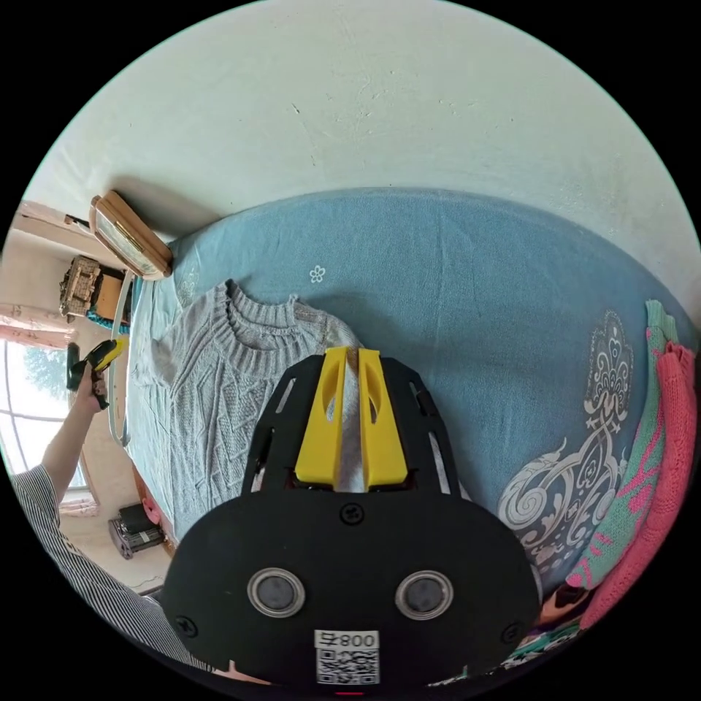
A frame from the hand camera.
Input: How far away from the viewer does pixel x=225, y=241 sit?
Output: 48.8 centimetres
Input: Compute the depth of pixel x=501, y=415 in camera coordinates.
Output: 24.9 centimetres
Input: Depth reading at pixel x=512, y=254?
Output: 24.6 centimetres
